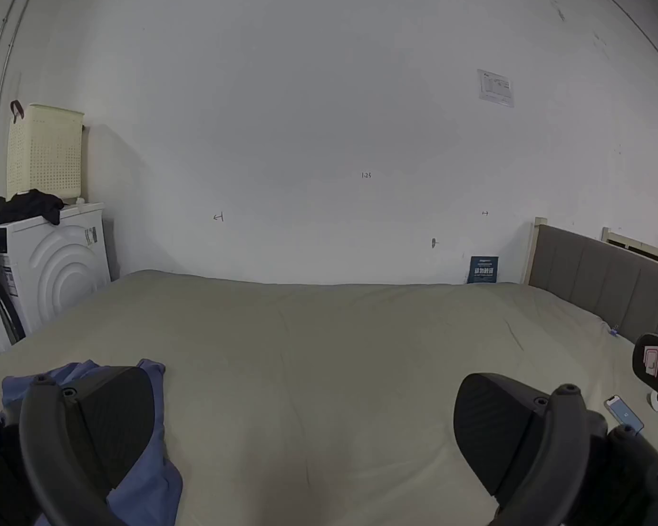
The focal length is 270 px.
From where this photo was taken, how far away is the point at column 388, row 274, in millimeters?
1215 millimeters
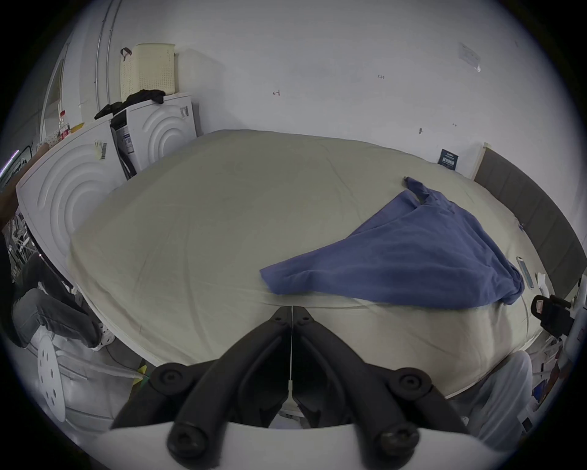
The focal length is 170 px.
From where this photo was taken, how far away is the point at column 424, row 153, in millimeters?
900 millimeters
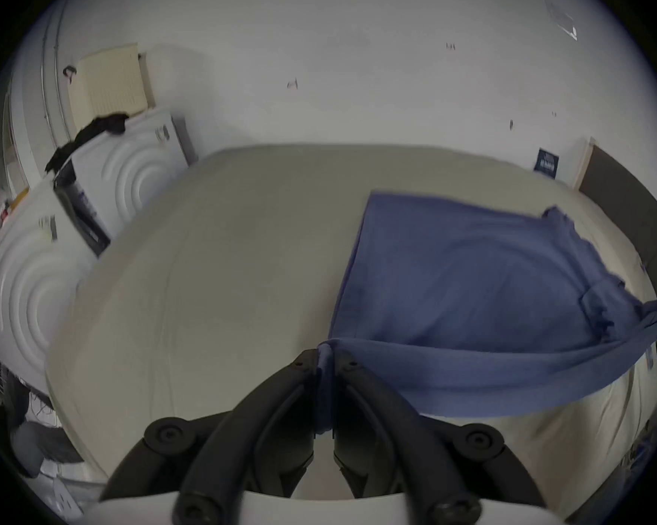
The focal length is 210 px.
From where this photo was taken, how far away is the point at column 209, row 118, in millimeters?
794 millimeters
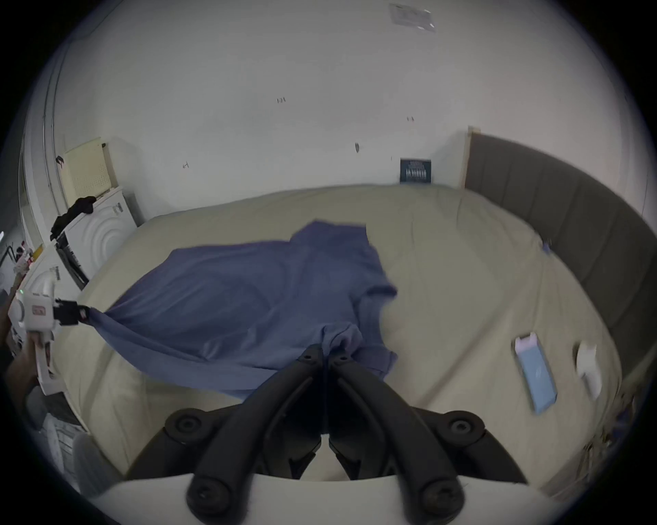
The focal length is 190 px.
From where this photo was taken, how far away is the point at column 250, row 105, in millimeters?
682 millimeters
